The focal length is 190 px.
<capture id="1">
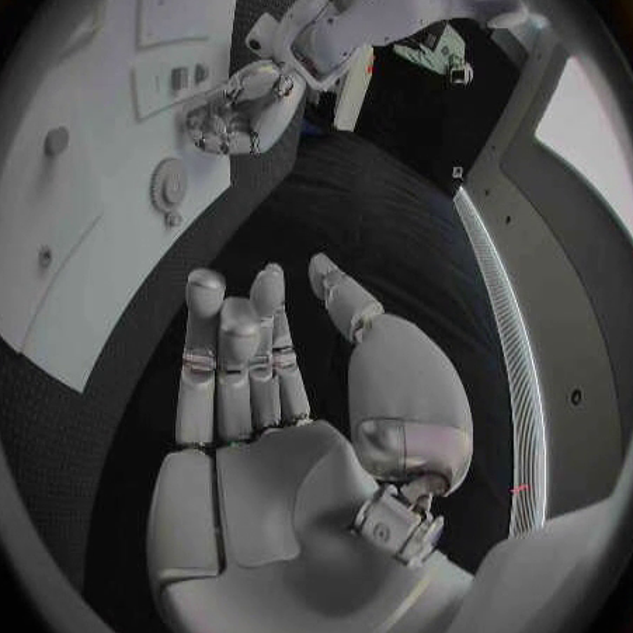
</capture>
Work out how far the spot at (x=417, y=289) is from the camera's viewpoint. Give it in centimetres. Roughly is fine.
106
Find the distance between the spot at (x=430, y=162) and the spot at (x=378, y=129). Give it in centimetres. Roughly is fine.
85
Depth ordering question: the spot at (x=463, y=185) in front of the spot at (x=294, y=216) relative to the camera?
No
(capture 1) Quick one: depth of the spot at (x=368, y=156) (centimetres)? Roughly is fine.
190
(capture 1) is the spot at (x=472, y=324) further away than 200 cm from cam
No
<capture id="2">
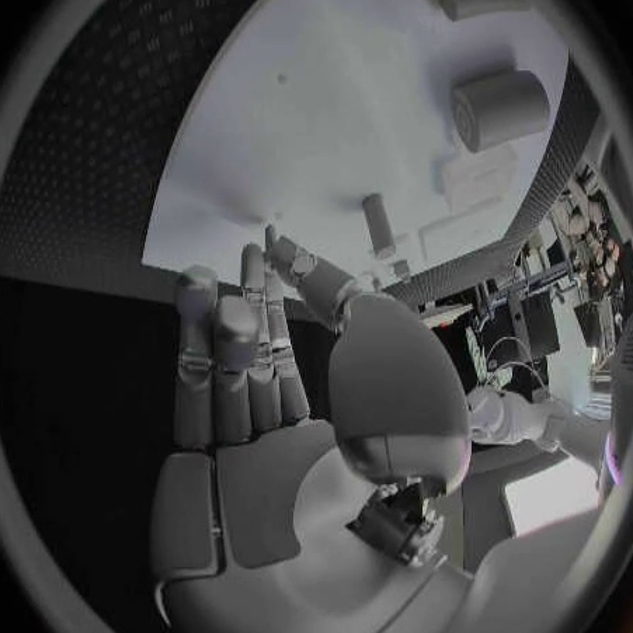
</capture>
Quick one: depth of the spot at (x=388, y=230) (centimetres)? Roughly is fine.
12
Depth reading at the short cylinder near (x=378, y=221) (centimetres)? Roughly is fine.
12
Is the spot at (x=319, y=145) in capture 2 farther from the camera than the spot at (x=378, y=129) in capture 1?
No
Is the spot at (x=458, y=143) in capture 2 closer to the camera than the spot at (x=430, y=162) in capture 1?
Yes
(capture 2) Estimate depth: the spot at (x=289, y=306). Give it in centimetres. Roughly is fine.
38
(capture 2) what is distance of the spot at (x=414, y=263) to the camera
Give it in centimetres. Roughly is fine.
28
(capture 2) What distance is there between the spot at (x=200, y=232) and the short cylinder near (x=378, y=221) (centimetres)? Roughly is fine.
14
